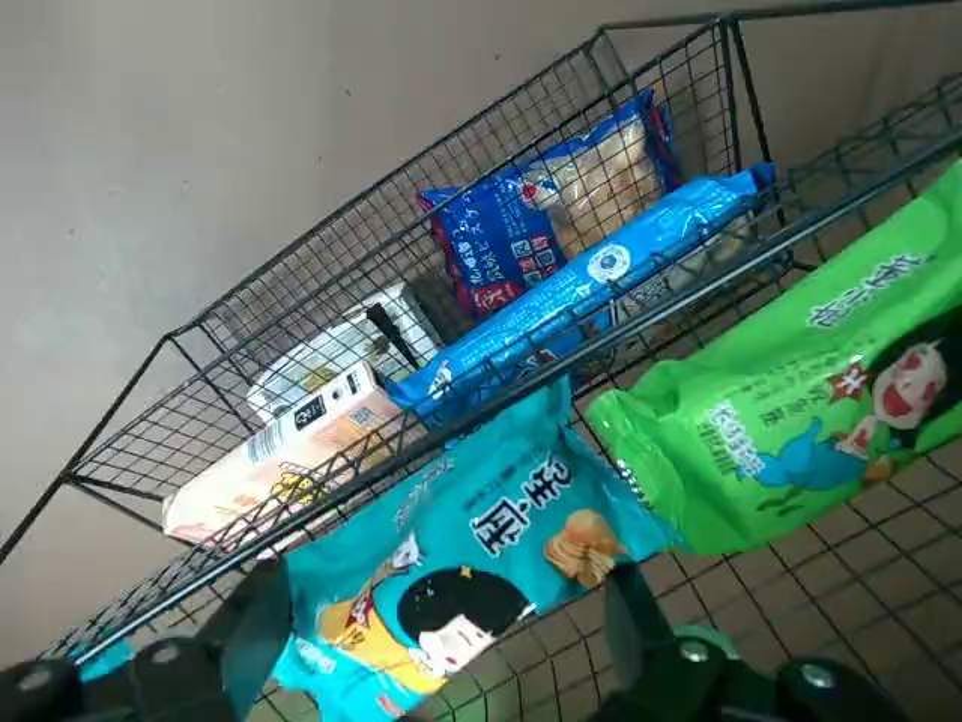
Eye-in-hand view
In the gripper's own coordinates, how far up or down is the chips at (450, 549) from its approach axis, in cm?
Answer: up 1.4
